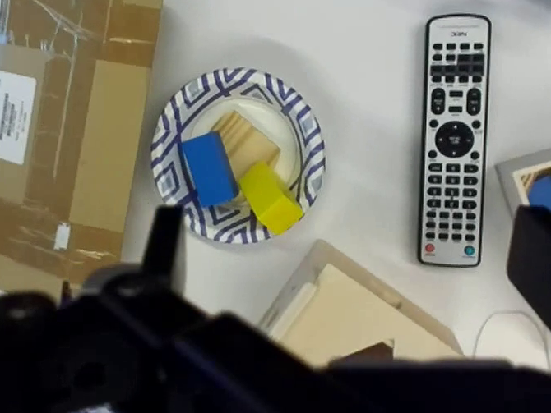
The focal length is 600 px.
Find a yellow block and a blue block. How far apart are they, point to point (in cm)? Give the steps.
Yellow block: at (271, 198), depth ≈ 48.3 cm
Blue block: at (210, 171), depth ≈ 50.7 cm
Difference in the image plane ≈ 5.4 cm
Depth difference = 50.7 - 48.3 = 2.4 cm
Total distance = sqrt(difference in the image plane^2 + depth difference^2) = sqrt(5.4^2 + 2.4^2) = 5.9 cm
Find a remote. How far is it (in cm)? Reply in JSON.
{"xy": [454, 141], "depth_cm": 49.0}
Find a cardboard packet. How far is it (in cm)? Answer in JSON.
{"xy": [64, 132], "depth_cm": 49.3}
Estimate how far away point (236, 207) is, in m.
0.538
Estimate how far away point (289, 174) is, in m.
0.530
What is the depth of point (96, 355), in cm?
11.3
